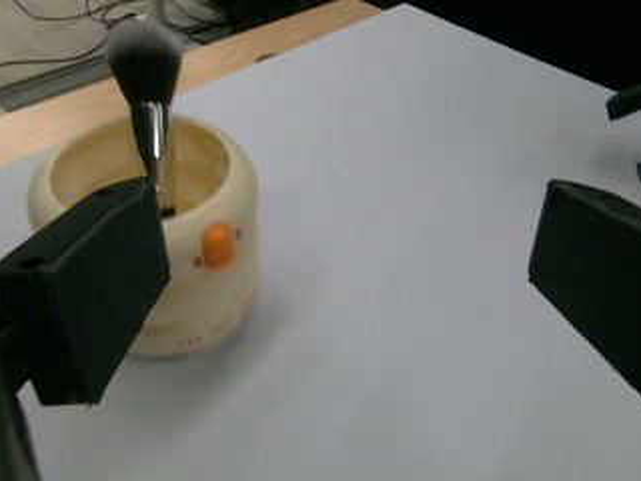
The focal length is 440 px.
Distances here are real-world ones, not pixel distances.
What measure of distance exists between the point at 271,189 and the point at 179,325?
157 mm

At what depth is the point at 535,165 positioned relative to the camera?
40.5cm

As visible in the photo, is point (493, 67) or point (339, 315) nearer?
point (339, 315)

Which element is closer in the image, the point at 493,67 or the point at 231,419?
the point at 231,419

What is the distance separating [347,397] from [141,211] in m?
0.185

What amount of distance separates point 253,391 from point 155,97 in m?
0.159

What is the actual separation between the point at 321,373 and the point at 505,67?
1.570 ft

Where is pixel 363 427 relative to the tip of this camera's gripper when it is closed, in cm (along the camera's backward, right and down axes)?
(-12.1, 1.7, 10.4)

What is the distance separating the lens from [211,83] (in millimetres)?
444

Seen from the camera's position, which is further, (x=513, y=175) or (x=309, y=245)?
(x=513, y=175)

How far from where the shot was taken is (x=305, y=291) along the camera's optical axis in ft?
0.931

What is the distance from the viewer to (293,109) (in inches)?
16.91

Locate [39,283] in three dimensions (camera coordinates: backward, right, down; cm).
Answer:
(-6.2, -4.0, 0.6)

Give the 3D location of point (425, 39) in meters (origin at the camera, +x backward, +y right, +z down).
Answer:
(-0.574, 0.140, -0.267)

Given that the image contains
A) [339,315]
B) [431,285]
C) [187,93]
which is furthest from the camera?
[187,93]

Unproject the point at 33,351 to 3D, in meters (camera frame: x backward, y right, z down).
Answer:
(-0.066, -0.044, 0.017)

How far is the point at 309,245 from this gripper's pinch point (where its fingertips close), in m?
0.205

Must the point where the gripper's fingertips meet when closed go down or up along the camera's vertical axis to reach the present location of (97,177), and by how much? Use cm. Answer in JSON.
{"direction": "up", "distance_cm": 2.8}

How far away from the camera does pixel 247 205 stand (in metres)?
0.205

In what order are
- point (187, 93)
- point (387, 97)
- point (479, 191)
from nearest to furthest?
point (479, 191)
point (187, 93)
point (387, 97)

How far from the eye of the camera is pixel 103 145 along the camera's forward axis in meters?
0.223

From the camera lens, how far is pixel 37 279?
6.2cm

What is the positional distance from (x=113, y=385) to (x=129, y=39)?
0.569 ft

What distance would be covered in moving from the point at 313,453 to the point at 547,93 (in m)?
0.487

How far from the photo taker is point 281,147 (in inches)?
15.20

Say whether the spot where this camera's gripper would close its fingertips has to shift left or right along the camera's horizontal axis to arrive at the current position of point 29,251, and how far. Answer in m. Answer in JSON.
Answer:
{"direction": "left", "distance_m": 0.051}

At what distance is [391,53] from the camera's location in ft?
1.754
